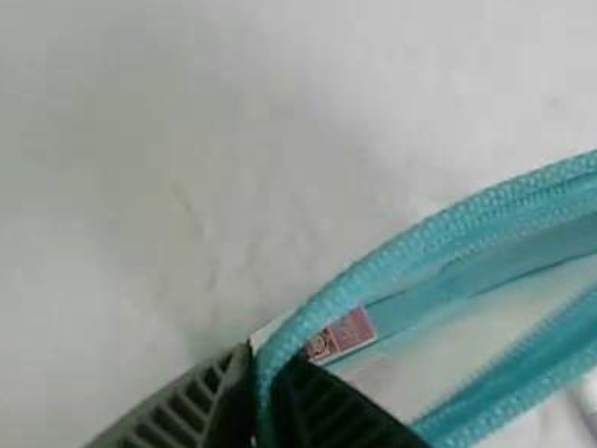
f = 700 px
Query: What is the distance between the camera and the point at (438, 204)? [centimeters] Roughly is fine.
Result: 33cm
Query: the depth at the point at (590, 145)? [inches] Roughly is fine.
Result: 14in
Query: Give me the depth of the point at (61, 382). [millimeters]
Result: 300mm
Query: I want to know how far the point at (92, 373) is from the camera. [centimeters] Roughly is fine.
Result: 30cm
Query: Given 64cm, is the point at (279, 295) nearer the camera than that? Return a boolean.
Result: true
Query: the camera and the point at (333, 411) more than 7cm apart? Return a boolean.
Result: true
